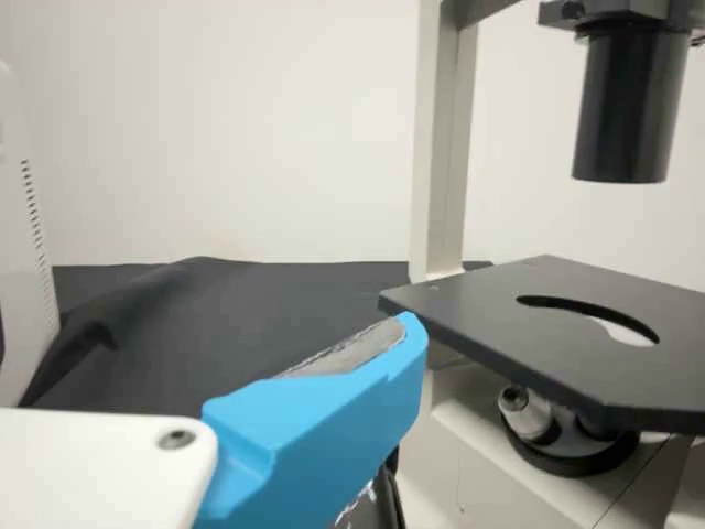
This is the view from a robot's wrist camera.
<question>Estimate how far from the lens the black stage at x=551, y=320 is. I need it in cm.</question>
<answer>28.9</answer>
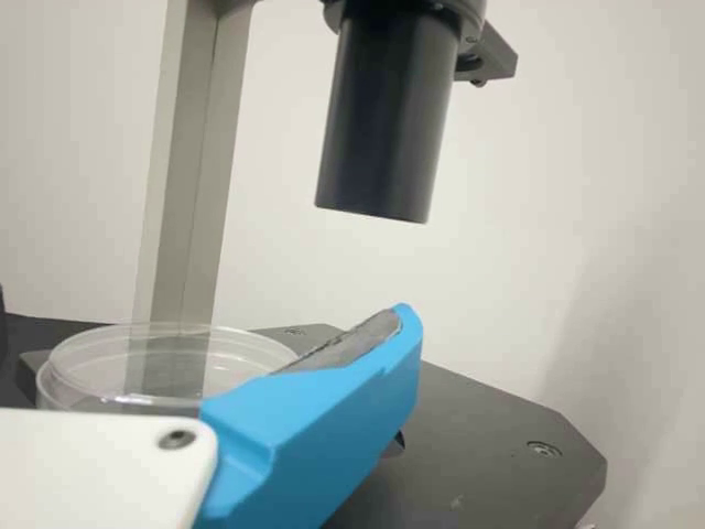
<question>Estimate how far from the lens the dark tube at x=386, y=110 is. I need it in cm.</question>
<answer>16.1</answer>
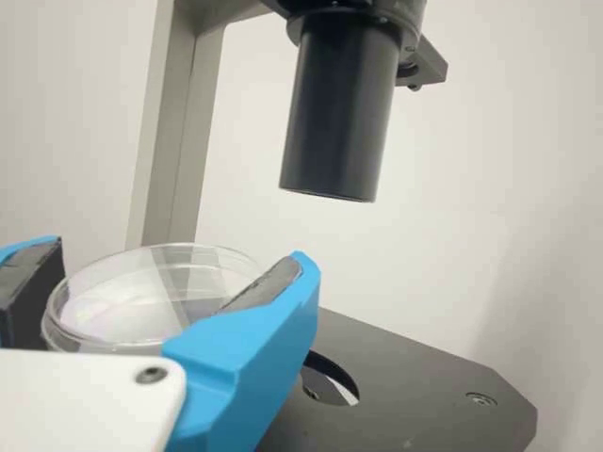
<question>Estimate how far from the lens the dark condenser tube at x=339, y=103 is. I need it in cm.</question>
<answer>16.3</answer>
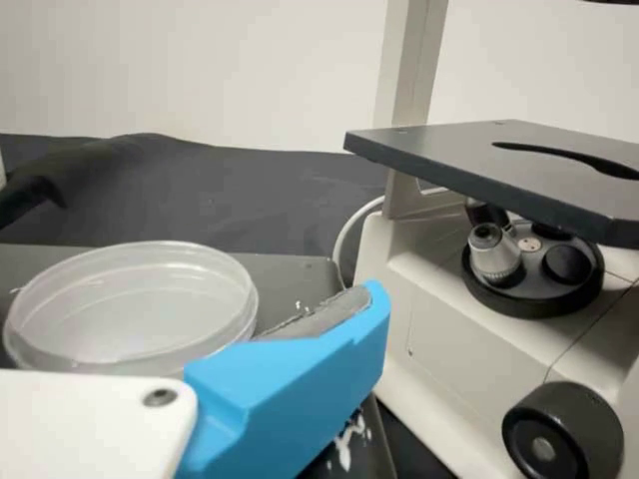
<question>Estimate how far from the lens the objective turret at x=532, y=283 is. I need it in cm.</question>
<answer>25.4</answer>
